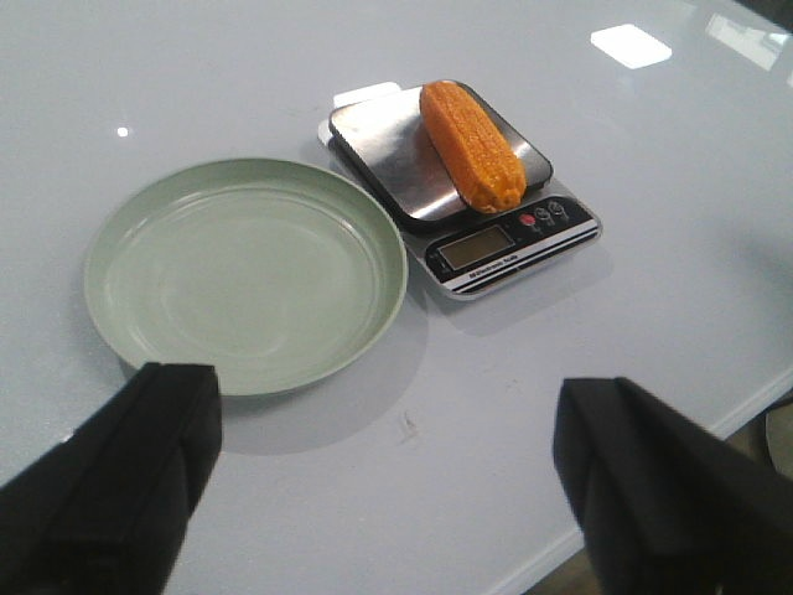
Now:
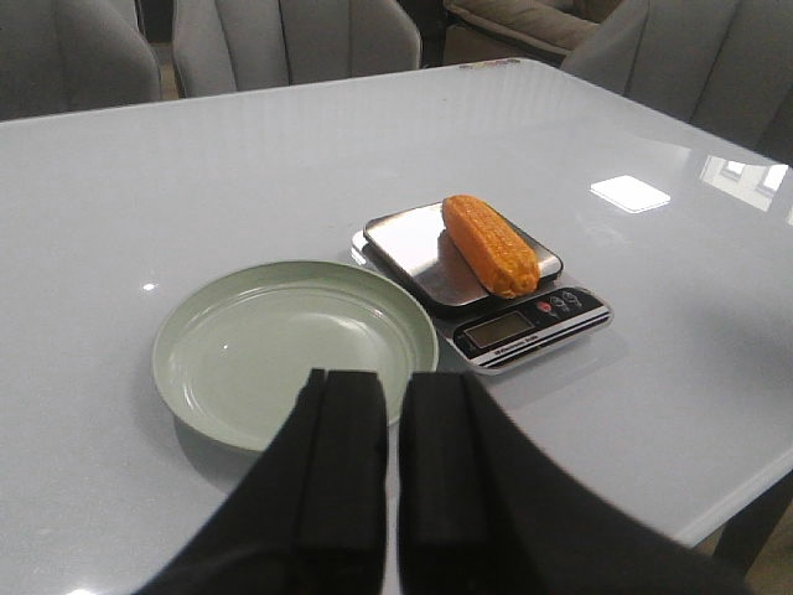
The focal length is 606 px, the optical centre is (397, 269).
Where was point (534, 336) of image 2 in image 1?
[514, 256]
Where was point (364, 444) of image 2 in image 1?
on the gripper
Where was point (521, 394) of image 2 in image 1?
[492, 321]
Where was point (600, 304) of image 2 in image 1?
[589, 217]
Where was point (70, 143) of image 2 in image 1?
out of view
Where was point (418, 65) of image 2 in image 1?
out of view
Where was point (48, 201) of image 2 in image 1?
out of view
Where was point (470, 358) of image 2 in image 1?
[442, 282]
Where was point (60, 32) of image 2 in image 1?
out of view
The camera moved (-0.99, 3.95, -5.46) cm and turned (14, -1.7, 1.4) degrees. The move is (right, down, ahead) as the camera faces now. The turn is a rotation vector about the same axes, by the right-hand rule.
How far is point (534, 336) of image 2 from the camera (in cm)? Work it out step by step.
In image 1: (514, 256)
Lens distortion: small
Corrected for the turn = (514, 256) rotated by (-14, 1.7, -1.4) degrees = (537, 404)
Shift in y = 404 − 336 = 68 px
Pixels from centre = 404 − 269 = 135 px
Depth = (focal length × move down − pixels from centre × move ahead) ÷ shift = (606 × 3.95 − 135 × (-5.46)) ÷ 68 = (2393.7 − (-737.1)) ÷ 68 = 3130.8 ÷ 68 = 46.0 cm
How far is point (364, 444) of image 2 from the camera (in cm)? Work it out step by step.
In image 1: it moves with the camera, so can't triangulate
Depth by eye ≈ 9.0 cm
